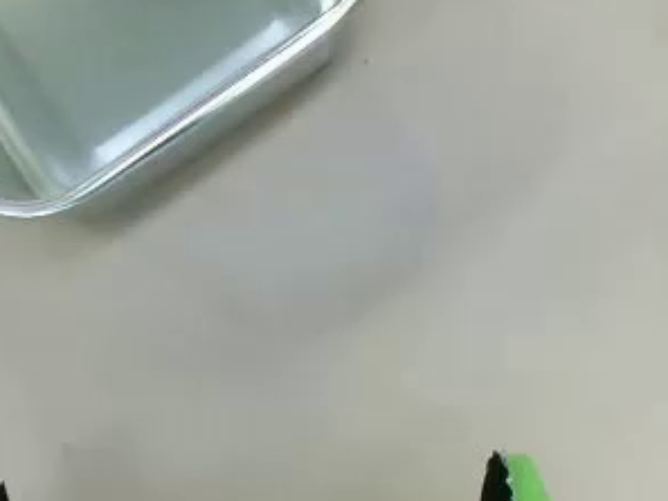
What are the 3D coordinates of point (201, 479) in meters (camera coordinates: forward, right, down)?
(0.234, -0.038, 0.068)

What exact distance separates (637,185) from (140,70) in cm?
15.9

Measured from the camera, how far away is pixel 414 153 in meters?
0.245

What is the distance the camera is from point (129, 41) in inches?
9.71

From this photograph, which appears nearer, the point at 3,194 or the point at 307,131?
the point at 3,194

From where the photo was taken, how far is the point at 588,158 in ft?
0.804

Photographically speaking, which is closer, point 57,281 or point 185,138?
point 185,138

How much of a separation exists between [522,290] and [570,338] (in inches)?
0.80

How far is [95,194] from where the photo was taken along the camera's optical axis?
7.53 inches

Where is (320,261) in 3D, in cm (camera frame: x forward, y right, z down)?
(24.1, -0.4, 0.3)

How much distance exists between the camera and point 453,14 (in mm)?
250

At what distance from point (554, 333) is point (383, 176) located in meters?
0.070

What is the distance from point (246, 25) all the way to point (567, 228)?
11.6 centimetres

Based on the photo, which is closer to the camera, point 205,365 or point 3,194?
point 3,194

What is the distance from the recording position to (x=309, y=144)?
24.5 centimetres

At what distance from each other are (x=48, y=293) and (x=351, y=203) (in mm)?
97

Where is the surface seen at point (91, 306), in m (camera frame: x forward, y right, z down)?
(0.240, -0.073, 0.017)

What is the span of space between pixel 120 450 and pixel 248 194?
8.7cm

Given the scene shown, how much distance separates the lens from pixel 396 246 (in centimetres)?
24.2

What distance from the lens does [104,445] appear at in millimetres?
235

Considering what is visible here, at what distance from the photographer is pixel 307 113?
0.246m
